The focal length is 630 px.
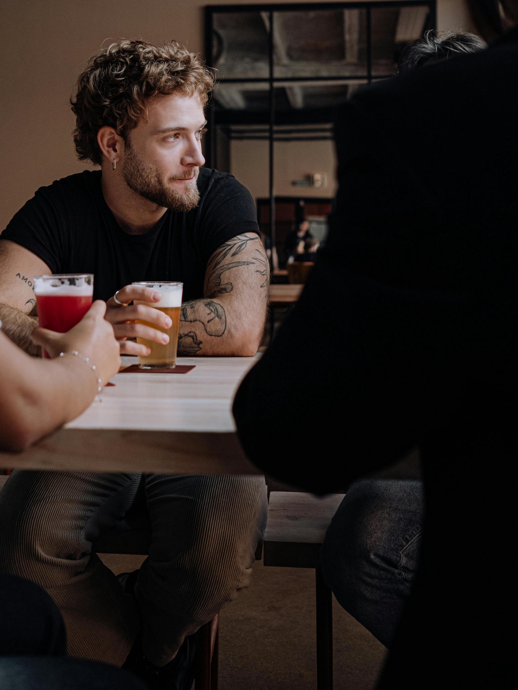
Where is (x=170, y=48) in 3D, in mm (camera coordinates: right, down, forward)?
(-244, -823, 1746)

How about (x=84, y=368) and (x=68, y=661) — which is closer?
(x=68, y=661)

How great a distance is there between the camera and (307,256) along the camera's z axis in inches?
214

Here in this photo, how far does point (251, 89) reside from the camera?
277 inches

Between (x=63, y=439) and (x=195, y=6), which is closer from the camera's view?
(x=63, y=439)

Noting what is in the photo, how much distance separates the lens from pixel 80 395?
728mm

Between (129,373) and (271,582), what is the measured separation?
126cm

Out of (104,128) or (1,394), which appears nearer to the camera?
(1,394)

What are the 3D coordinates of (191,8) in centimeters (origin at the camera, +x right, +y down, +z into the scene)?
(-51, -255, 477)

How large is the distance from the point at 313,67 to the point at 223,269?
20.3 ft

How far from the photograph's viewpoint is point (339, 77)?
662 centimetres

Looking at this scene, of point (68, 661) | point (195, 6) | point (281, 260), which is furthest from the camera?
point (281, 260)

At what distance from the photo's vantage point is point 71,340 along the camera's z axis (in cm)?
81

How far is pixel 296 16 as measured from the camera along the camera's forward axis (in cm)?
499

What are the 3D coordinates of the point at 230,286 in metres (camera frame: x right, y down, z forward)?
(-0.07, -0.13, 1.45)

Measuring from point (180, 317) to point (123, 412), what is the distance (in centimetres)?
57

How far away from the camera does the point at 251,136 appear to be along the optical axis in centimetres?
936

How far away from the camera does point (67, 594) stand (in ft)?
3.77

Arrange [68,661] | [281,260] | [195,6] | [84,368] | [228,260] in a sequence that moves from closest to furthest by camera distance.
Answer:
1. [68,661]
2. [84,368]
3. [228,260]
4. [195,6]
5. [281,260]

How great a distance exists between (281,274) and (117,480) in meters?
3.77

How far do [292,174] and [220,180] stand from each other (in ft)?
30.2

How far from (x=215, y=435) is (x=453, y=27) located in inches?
189

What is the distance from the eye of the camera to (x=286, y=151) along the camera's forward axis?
10250 mm
